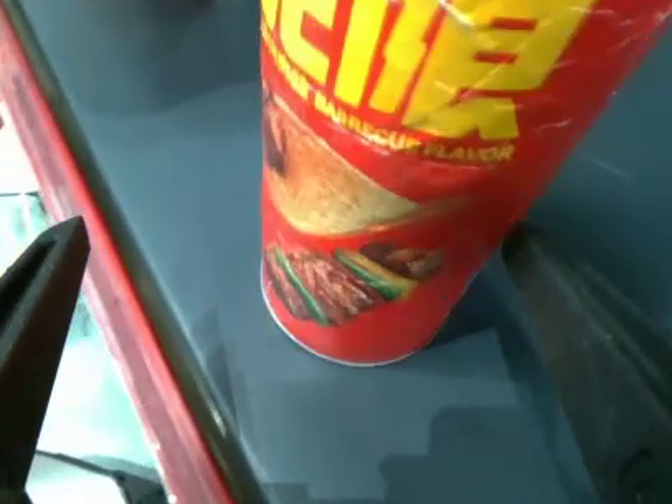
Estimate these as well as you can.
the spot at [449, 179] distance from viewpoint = 4in.
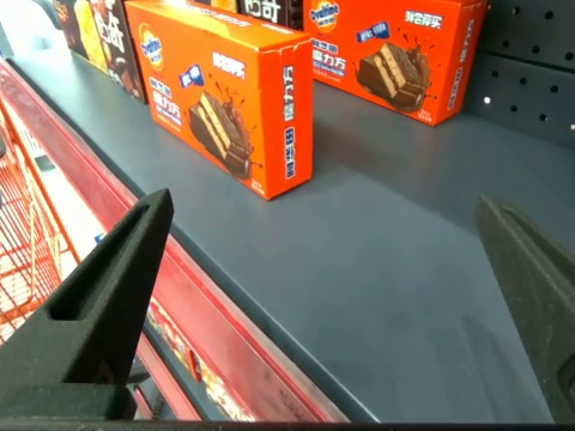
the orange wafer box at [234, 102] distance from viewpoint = 9in.
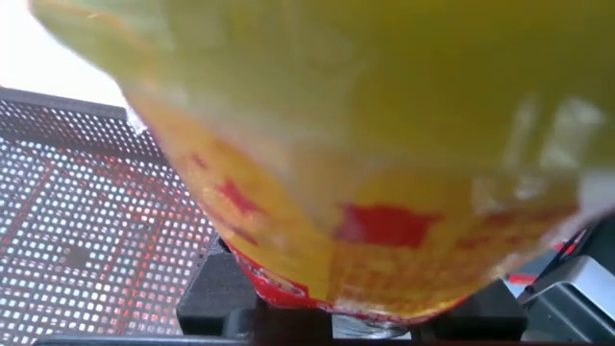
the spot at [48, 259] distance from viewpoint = 15in.
